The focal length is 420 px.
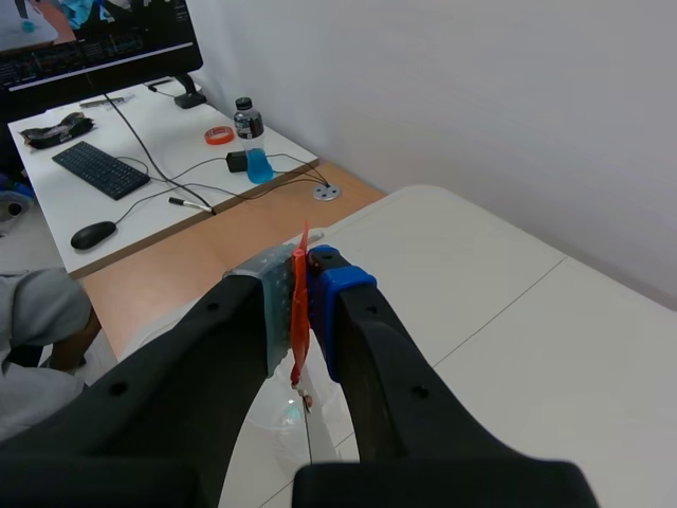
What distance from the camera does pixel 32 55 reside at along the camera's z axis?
43.49 inches

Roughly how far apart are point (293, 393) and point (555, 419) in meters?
0.266

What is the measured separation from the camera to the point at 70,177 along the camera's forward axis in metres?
1.240

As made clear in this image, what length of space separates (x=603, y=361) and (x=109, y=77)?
4.671 feet

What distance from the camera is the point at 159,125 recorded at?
145.9 cm

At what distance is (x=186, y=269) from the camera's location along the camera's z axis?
91.7cm

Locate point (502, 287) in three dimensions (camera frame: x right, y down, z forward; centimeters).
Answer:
(20.2, 4.6, 52.8)

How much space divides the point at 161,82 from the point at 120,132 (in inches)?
18.56

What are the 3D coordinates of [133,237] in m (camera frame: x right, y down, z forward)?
(-0.513, -0.034, 1.001)

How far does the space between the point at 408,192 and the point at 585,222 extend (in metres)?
0.282

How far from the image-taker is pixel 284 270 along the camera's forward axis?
0.376ft

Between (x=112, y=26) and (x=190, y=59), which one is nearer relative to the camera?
(x=112, y=26)

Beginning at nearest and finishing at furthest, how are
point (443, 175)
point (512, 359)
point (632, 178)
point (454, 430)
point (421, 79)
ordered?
1. point (454, 430)
2. point (512, 359)
3. point (632, 178)
4. point (421, 79)
5. point (443, 175)

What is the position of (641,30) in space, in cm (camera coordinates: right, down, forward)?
(34.5, -25.7, 47.4)

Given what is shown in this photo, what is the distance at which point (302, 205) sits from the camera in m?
1.056

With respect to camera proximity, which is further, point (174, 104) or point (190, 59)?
point (174, 104)

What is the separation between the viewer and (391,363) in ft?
0.236

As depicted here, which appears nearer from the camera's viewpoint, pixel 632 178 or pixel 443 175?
pixel 632 178

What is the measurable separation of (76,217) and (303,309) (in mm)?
1188

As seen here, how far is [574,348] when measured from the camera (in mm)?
456

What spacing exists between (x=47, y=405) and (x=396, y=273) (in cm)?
90.4

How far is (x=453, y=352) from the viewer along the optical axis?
46.5 centimetres

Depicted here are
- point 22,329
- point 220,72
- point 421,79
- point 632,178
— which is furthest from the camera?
point 220,72
